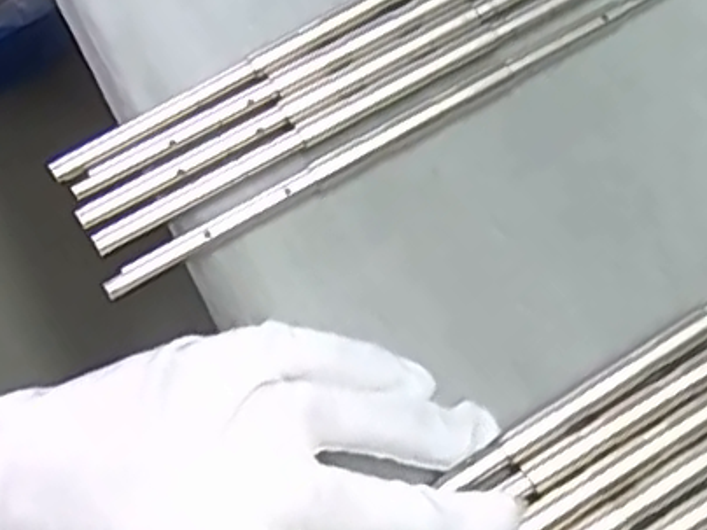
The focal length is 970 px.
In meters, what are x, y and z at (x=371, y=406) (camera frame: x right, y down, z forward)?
(0.005, 0.039, 0.272)

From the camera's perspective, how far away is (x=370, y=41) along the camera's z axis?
12.52 inches

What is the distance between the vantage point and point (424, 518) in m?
0.257

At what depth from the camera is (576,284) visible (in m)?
0.305

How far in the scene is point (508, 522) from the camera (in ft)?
0.866

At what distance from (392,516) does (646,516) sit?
0.239ft

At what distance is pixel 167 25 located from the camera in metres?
0.321

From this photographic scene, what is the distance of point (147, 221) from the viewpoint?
0.974 feet

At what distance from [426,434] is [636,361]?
0.066 meters

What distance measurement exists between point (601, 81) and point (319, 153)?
3.77 inches

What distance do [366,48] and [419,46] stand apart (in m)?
0.017

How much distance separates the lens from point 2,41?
1.013 meters

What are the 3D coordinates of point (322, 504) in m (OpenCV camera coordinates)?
(-0.008, 0.061, 0.253)

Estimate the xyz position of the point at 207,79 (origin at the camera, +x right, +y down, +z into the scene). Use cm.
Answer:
(-4.7, -6.0, 31.1)

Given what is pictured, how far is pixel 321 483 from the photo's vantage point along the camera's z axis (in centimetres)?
25.4

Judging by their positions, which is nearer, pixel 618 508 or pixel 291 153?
pixel 618 508

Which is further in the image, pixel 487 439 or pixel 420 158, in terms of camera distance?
pixel 420 158

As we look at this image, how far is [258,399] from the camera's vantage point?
0.263 metres

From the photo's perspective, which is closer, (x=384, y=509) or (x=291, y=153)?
(x=384, y=509)

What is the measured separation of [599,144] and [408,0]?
0.256 feet

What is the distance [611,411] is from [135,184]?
0.157 meters
